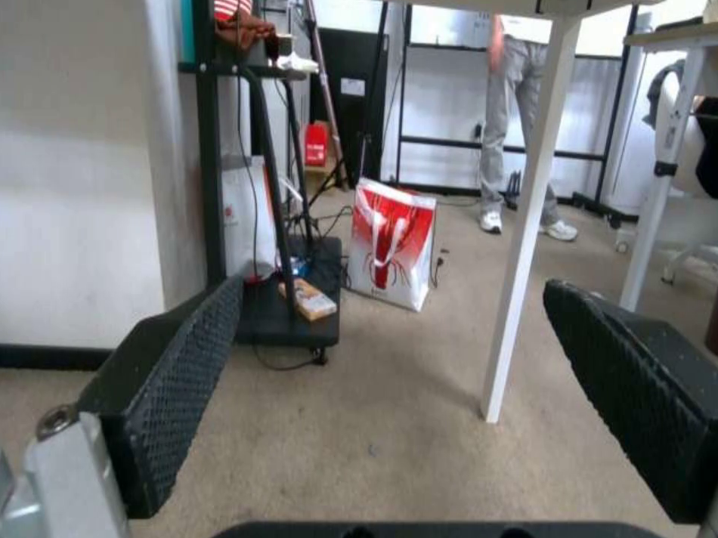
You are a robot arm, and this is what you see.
How far does the camera sit from the red-and-white lobster bag?
1.27 m
Does the photo show a black cart? True or false?
true
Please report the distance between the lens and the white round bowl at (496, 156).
not in frame
